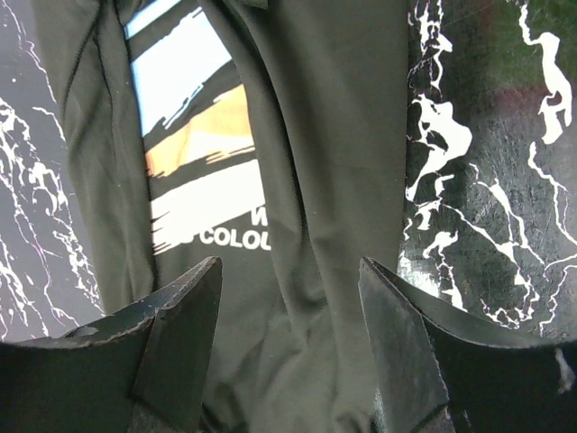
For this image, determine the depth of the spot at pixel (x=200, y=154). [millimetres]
242 millimeters
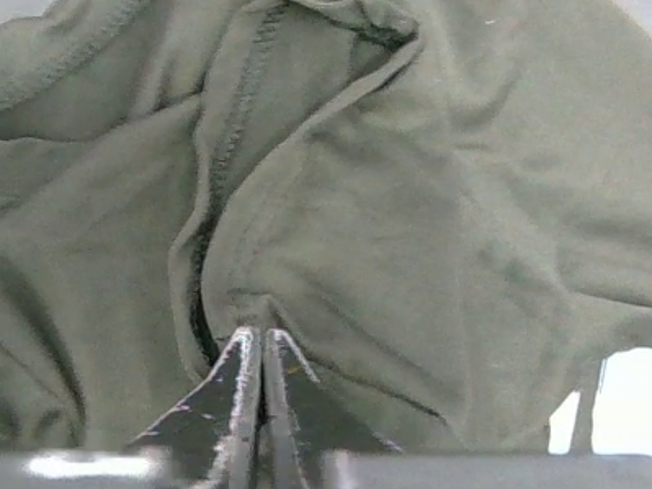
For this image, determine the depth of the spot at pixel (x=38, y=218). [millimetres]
164 millimeters
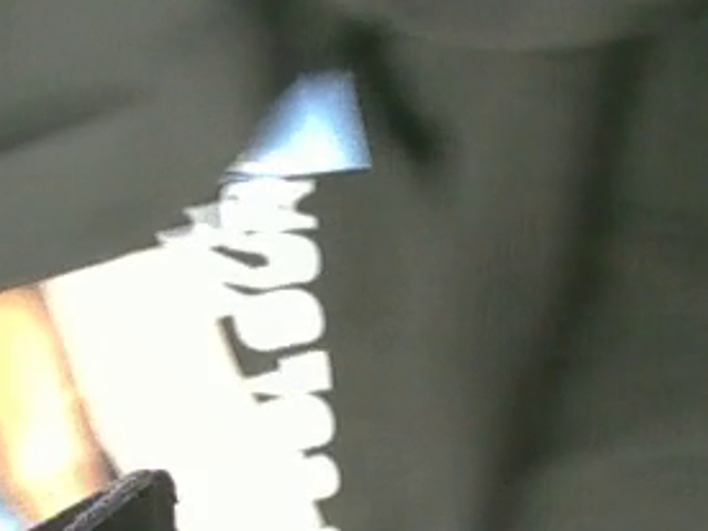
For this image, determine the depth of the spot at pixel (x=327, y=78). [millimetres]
219 millimeters
